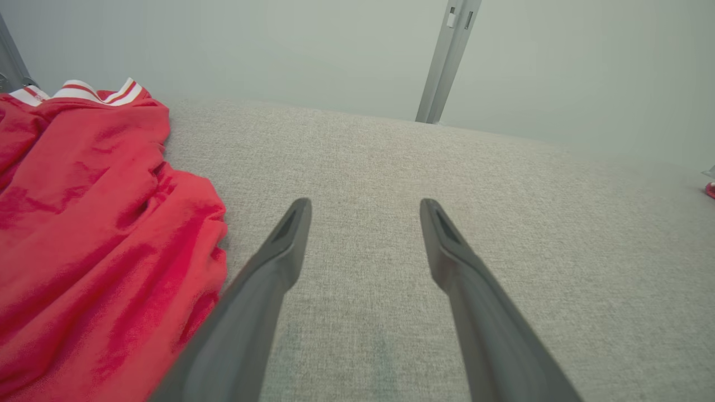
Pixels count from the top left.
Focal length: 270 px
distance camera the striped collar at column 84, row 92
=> ~7.8 inches
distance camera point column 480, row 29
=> ~20.2 inches
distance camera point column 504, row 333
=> ~2.4 inches
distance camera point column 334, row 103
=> ~23.1 inches
